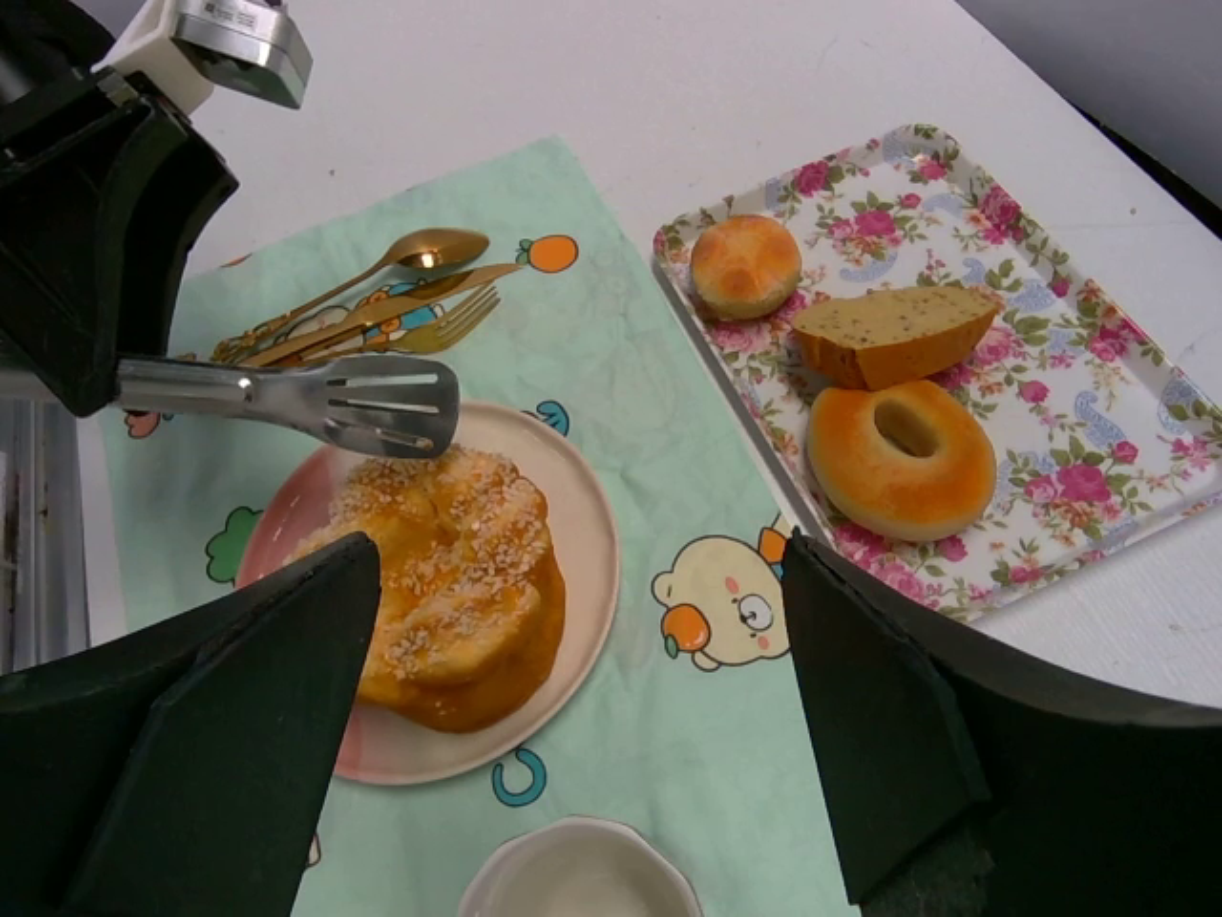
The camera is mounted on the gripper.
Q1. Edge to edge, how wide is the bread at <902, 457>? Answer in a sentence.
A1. The width of the bread at <902, 457> is 8.5 cm.

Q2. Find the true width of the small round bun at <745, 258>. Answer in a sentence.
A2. In reality, the small round bun at <745, 258> is 6.3 cm wide.

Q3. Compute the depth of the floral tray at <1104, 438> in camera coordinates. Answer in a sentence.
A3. From where the picture was taken, the floral tray at <1104, 438> is about 39.2 cm away.

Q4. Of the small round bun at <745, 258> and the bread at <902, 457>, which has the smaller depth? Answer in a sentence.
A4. Of the small round bun at <745, 258> and the bread at <902, 457>, nearest the camera position is the bread.

